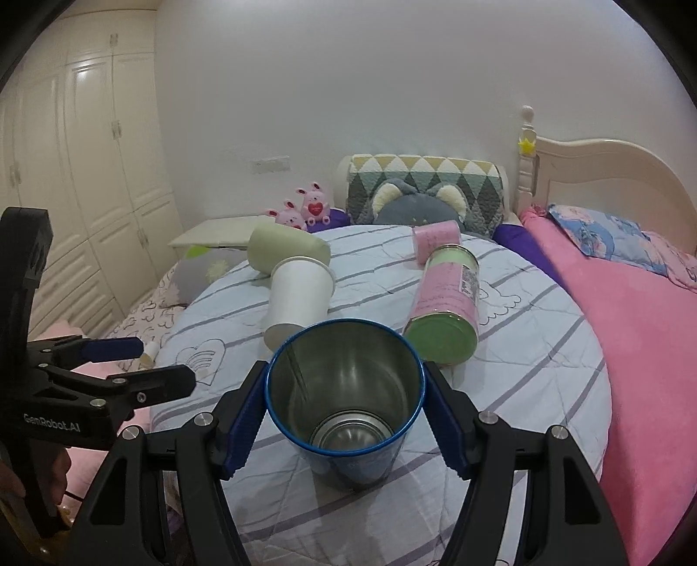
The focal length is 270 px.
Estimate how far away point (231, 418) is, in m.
0.073
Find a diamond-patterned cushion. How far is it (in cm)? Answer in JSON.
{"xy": [478, 180], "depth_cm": 92.2}
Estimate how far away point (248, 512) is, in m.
0.133
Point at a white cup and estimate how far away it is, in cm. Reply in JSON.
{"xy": [303, 284], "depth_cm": 26.1}
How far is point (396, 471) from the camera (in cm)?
15.7
